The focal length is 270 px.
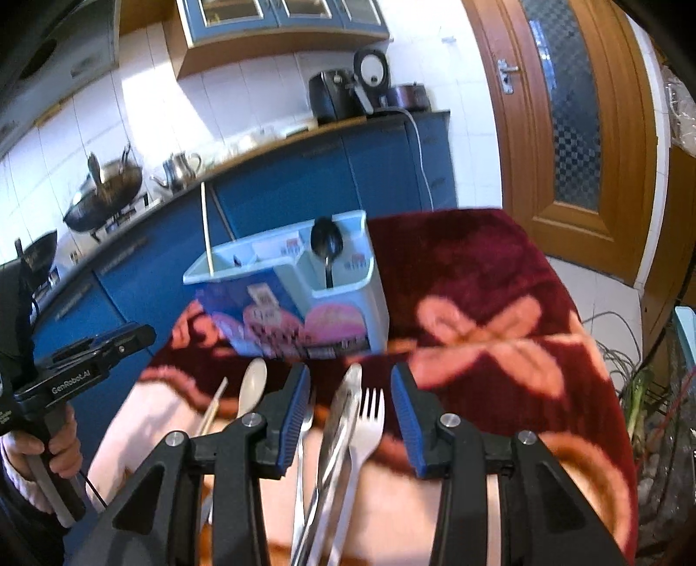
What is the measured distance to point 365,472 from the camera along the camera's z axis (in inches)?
6.31

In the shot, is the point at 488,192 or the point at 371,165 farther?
the point at 488,192

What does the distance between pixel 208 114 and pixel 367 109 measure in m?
0.702

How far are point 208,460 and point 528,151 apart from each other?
1.462 meters

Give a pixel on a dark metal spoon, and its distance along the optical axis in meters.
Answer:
[326, 248], 0.234 meters

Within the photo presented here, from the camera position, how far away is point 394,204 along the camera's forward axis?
1.068 meters

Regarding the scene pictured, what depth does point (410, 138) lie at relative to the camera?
39.52 inches

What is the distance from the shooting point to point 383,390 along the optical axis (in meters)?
0.211

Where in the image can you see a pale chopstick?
(205, 227)

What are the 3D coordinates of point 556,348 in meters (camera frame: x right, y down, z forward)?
(0.185, 0.041, 0.183)

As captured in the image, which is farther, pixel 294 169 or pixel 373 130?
pixel 373 130

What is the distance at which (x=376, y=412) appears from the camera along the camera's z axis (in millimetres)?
195

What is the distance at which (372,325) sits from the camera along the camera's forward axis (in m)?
0.234

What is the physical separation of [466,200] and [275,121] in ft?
3.727

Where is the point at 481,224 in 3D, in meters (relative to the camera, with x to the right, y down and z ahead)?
(0.216, -0.127, 0.383)

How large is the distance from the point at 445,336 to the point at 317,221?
0.170 metres

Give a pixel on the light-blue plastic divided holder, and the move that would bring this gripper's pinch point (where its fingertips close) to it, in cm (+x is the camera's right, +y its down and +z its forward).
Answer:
[300, 288], offset (-3.8, -4.7, 7.4)

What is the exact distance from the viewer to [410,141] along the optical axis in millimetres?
1008

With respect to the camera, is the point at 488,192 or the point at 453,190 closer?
the point at 488,192

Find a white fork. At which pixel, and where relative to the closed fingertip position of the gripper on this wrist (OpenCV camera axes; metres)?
(366, 431), offset (0.012, 0.060, 0.054)

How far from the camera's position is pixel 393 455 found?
165 mm

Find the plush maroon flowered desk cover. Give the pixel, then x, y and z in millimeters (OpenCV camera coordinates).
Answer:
(487,279), at (163, -27, 282)
